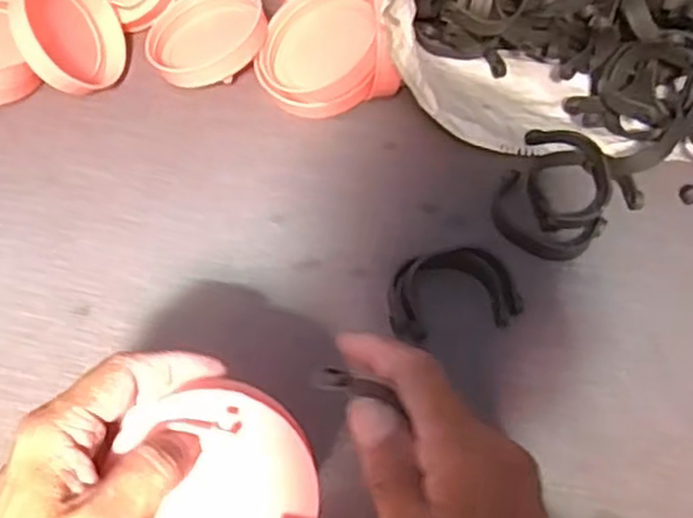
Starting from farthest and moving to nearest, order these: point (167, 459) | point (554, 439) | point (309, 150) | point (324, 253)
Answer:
1. point (309, 150)
2. point (324, 253)
3. point (554, 439)
4. point (167, 459)

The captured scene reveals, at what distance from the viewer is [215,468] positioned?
0.316 m

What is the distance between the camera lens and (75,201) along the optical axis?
0.518 m

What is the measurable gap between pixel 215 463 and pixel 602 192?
1.190 ft

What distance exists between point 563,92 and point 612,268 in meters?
0.173

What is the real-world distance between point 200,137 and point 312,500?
33.1cm

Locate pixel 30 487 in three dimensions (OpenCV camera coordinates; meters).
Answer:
(-0.117, 0.085, 0.268)

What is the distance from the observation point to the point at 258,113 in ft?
1.918

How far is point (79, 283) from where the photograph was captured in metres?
0.477

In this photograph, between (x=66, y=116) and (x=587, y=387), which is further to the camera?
(x=66, y=116)

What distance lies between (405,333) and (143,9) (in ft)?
1.135

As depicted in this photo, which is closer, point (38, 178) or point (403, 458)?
point (403, 458)

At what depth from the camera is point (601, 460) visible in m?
0.462

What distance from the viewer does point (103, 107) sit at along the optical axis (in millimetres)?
571

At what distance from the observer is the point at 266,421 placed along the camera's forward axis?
0.320m

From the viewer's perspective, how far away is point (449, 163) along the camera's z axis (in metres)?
0.574

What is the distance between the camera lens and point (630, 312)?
0.521 metres

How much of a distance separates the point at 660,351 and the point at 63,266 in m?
0.392

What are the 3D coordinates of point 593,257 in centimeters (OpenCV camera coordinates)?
(16.7, -0.1, 53.9)

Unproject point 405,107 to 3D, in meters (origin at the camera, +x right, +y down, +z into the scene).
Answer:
(0.045, -0.120, 0.601)

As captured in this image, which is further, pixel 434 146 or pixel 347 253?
pixel 434 146

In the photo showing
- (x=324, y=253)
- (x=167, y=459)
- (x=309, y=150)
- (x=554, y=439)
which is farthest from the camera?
(x=309, y=150)

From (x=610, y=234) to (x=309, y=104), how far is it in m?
0.236
